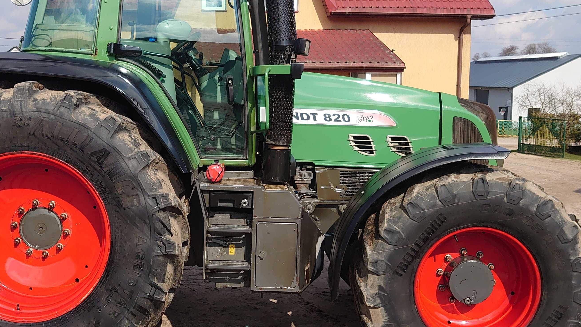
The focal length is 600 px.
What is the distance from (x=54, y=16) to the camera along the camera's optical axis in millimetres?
3585

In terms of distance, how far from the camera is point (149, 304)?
322cm

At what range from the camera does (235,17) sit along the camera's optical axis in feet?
11.9

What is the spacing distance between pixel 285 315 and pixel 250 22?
2.20 m

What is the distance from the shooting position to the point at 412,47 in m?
17.8

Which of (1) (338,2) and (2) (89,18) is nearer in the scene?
(2) (89,18)

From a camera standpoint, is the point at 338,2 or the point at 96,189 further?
the point at 338,2

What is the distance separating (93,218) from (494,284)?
2372 millimetres

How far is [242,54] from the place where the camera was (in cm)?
366

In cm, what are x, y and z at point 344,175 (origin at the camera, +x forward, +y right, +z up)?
(416, 36, -8)

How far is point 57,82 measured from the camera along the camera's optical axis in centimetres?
339

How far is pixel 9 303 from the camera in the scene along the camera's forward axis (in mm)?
3379

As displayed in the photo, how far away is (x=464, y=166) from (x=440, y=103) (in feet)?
2.37

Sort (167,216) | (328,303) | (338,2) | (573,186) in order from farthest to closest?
(338,2) → (573,186) → (328,303) → (167,216)

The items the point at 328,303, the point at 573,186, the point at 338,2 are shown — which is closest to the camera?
the point at 328,303

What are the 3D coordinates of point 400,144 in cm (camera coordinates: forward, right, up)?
(419, 75, 13)

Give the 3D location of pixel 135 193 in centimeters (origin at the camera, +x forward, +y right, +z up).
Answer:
(318, -84, -16)

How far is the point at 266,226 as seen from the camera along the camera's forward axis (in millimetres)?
3503

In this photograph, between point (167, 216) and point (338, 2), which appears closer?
point (167, 216)

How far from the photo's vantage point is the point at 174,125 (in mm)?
3490

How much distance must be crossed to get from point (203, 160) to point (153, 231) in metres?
0.64

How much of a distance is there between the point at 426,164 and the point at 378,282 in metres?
0.73

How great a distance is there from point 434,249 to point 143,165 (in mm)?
1752
